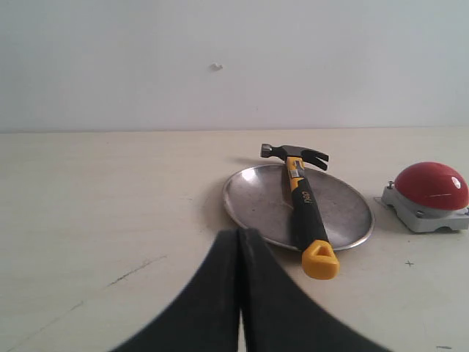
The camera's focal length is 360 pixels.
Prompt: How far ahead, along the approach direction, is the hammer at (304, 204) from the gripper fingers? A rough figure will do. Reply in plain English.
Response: That'd be 283 millimetres.

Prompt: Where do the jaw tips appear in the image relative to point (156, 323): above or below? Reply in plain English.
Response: The jaw tips appear above point (156, 323) in the image.

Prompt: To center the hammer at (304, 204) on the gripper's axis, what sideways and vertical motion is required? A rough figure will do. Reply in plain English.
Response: Shift 83 millimetres right and 130 millimetres down.

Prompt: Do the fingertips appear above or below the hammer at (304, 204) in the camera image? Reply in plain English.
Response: The fingertips appear below the hammer at (304, 204) in the camera image.

